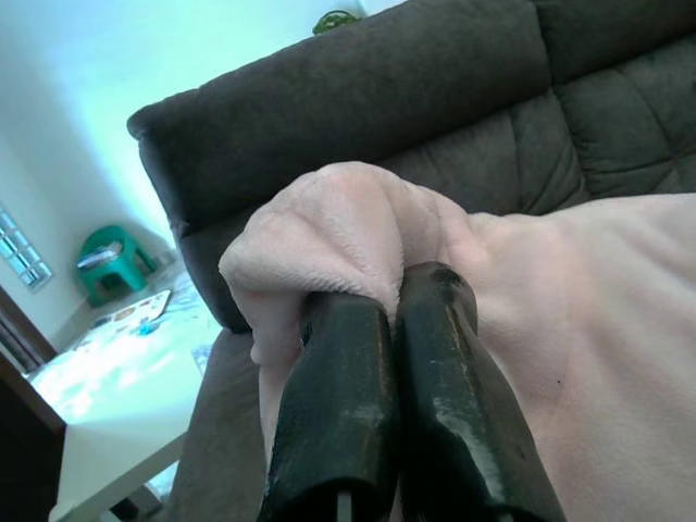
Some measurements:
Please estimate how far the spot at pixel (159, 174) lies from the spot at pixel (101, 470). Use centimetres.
62.0 cm
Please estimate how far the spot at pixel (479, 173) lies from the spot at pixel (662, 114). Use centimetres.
35.6 cm
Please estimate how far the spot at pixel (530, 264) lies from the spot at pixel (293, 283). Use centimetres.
6.7 cm
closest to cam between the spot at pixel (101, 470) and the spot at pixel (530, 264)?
the spot at pixel (530, 264)
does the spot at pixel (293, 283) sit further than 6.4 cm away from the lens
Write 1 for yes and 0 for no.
1
